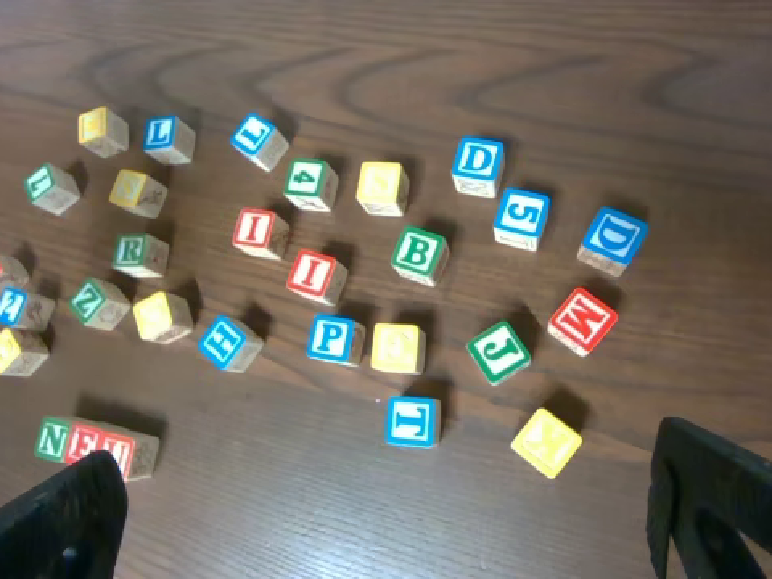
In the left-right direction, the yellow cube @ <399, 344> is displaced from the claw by 18 millimeters right.
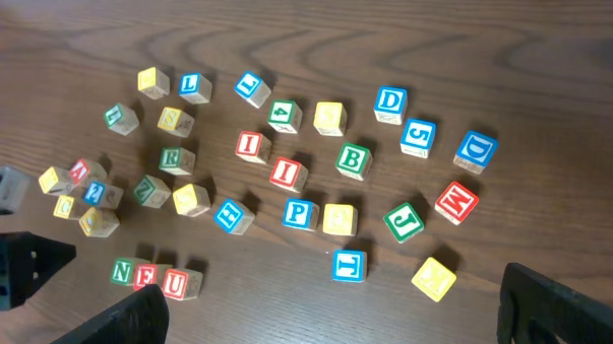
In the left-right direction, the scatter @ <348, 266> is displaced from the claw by 25 millimeters right.
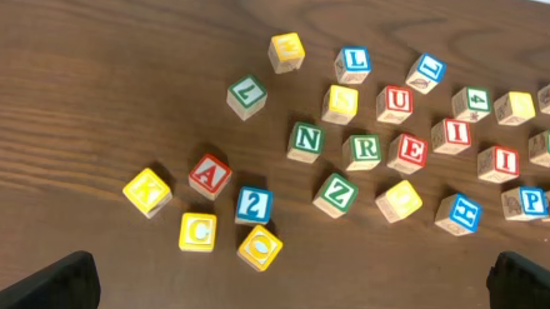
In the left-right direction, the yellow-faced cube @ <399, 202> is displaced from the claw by 107 millimeters right.
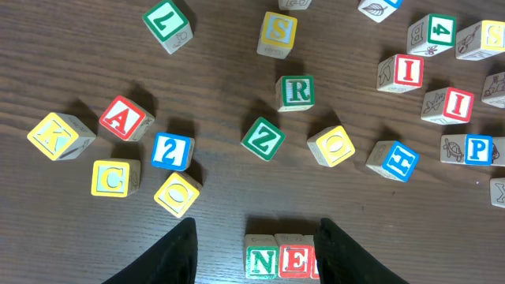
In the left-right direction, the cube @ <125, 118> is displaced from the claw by 110 millimeters left.
